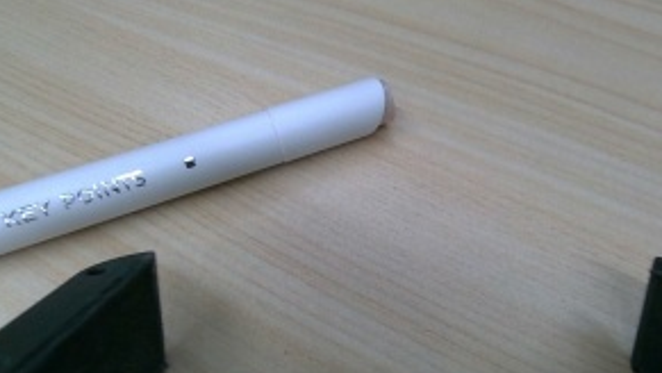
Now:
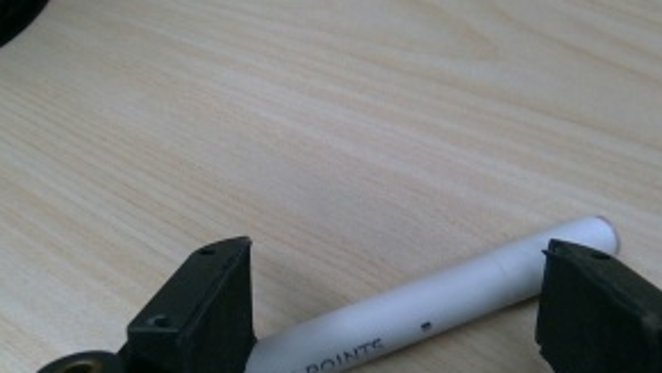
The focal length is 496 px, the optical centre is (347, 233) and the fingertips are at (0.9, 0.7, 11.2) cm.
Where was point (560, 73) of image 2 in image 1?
out of view
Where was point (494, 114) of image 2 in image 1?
[313, 14]
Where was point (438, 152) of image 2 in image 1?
[252, 44]
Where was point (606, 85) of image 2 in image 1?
out of view
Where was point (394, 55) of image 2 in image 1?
out of view
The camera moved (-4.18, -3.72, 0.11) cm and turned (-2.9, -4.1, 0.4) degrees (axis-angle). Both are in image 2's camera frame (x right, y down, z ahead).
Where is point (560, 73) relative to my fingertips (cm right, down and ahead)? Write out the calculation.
Match in image 1: out of view, so can't triangulate
Depth ≈ 14.3 cm
Right of the camera = (x − centre x) × depth ÷ focal length = (560 − 347) × 14.3 ÷ 496 = 6.1 cm
Down from the camera = (y − centre y) × depth ÷ focal length = (73 − 233) × 14.3 ÷ 496 = -4.6 cm
From the fingertips = (right, down, depth) − fingertips = (6.1, -4.6, 14.3) − (0.9, 0.7, 11.2) = (5.2, -5.3, 3.1) cm
Between the fingers? no
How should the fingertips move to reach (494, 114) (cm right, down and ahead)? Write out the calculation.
Match in image 1: (313, 14)
Lens distortion: small
With the camera's turn undone = (313, 14) rotated by (2.9, 4.1, -0.4) degrees = (347, -16)
Parallax in x = 347 − 494 = -147 px
Pixels from centre = 347 − 347 = 0 px
Depth = (focal length × move right − pixels from centre × move ahead) ÷ parallax = (496 × (-4.18) − 0 × 0.11) ÷ (-147) = (-2073.28 − 0) ÷ (-147) = -2073.28 ÷ (-147) = 14.1 cm
Right of the camera = (x − centre x) × depth ÷ focal length = (494 − 347) × 14.1 ÷ 496 = 4.2 cm
Down from the camera = (y − centre y) × depth ÷ focal length = (114 − 233) × 14.1 ÷ 496 = -3.4 cm
From the fingertips = (right, down, depth) − fingertips = (4.2, -3.4, 14.1) − (0.9, 0.7, 11.2) = (3.3, -4.1, 2.9) cm
Between the fingers? no
